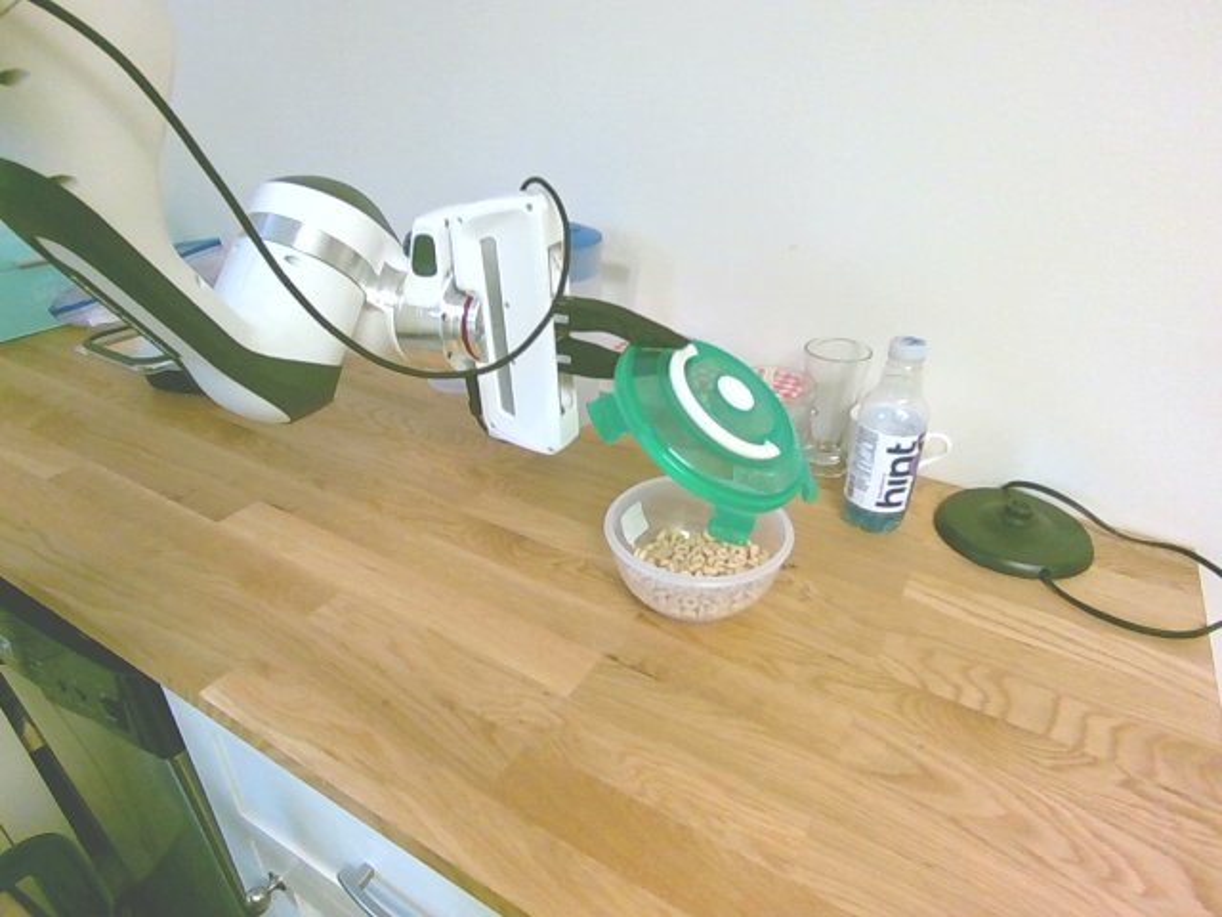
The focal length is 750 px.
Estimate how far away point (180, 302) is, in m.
0.411
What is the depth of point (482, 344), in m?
0.580
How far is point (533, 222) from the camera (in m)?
0.510
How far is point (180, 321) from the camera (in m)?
0.418
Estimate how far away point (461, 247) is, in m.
0.538
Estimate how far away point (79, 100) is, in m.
0.318
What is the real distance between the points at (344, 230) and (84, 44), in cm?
21.9
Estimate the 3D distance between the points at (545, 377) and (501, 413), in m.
0.062
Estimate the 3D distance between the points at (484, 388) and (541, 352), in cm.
7.0
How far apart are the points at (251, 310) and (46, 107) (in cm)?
18.8
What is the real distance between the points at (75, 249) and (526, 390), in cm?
30.0
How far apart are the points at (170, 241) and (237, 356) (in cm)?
9.0
